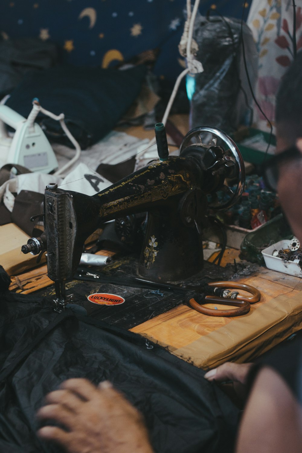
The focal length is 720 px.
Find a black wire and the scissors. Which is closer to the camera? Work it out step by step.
Black wire: pixel (250, 82), depth ≈ 146.3 cm
Scissors: pixel (195, 293), depth ≈ 98.4 cm
Compare the depths: 98.4 < 146.3
Answer: scissors
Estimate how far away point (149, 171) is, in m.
0.99
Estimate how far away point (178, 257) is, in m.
1.05
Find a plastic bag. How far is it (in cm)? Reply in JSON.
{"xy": [222, 74], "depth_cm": 144.8}
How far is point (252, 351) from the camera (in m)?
0.90
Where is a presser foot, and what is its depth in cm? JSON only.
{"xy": [61, 297], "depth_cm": 95.2}
